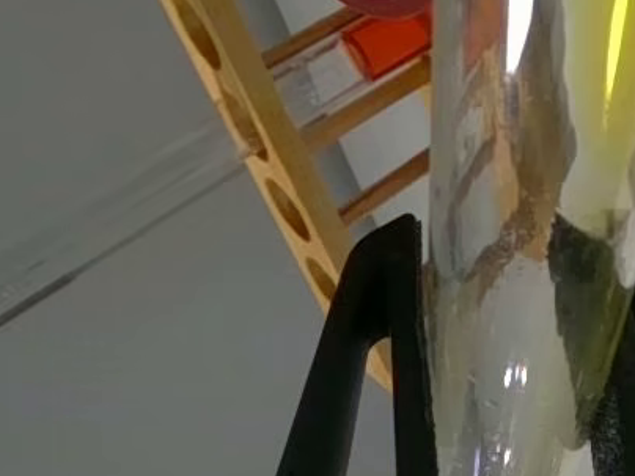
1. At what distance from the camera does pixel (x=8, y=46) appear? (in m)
approx. 0.480 m
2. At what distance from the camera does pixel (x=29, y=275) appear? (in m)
approx. 0.517 m
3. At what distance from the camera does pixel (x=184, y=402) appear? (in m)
approx. 0.574 m
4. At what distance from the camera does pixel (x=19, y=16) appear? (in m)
approx. 0.478 m
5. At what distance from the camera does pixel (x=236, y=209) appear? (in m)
approx. 0.551 m
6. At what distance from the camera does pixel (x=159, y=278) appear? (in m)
approx. 0.546 m
